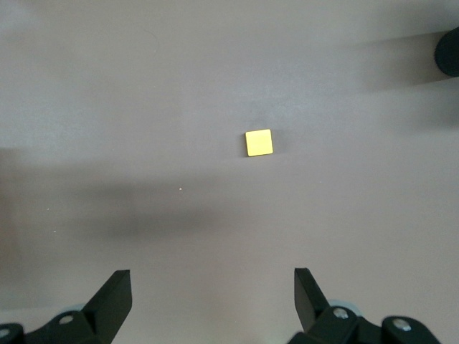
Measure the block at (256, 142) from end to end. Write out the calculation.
True size ≈ 5.4 cm
Endpoints: (245, 144), (272, 141)
Size in pixels = √((272 - 245)² + (144 - 141)²) = 27 px
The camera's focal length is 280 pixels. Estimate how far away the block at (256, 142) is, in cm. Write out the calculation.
Distance = focal length · true size / size in pixels = 280 · 5.4 / 27 = 56.0 cm
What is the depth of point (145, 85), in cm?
59.1
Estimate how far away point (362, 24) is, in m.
0.562
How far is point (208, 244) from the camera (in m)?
0.641
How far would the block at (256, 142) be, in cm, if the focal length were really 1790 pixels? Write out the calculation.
Distance = focal length · true size / size in pixels = 1790 · 5.4 / 27 = 358.0 cm
